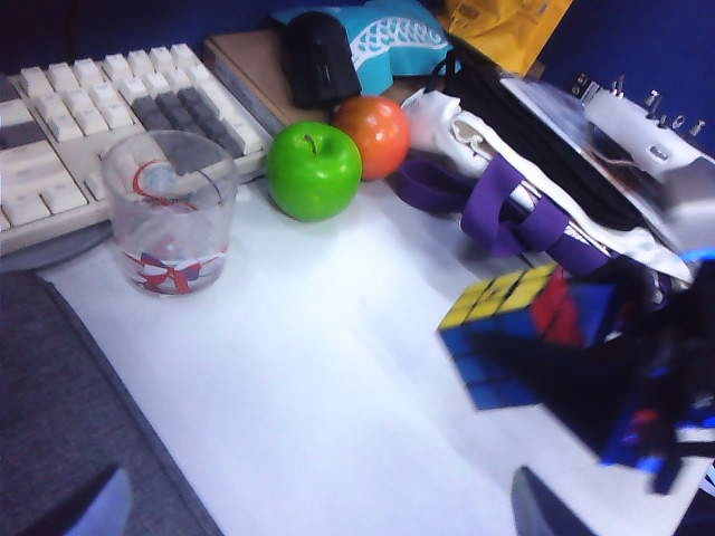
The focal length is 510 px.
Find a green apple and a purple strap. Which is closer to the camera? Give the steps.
Green apple: at (314, 159), depth ≈ 39.4 cm
Purple strap: at (426, 184), depth ≈ 47.4 cm
Comparison: 39.4 < 47.4
Answer: green apple
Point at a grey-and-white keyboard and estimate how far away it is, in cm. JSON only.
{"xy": [65, 112], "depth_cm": 36.8}
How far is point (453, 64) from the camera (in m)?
0.535
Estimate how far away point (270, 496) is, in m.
0.296
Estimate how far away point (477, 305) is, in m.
0.284
